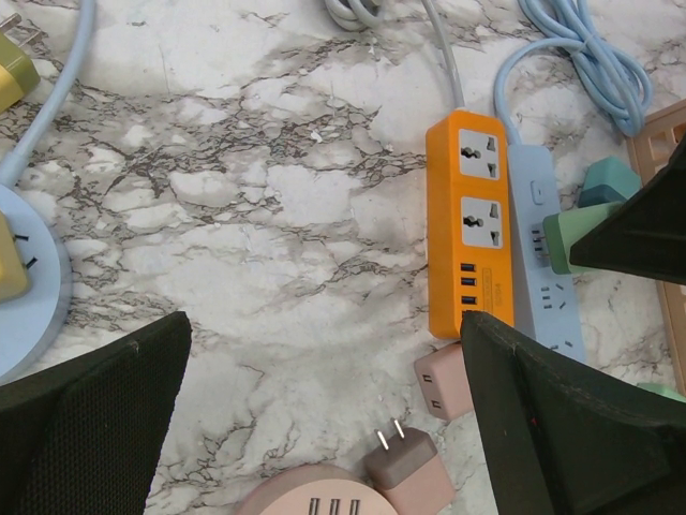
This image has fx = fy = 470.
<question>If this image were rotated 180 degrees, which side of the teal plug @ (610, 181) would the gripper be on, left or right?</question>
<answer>right</answer>
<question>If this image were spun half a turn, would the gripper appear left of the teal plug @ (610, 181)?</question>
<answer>no</answer>
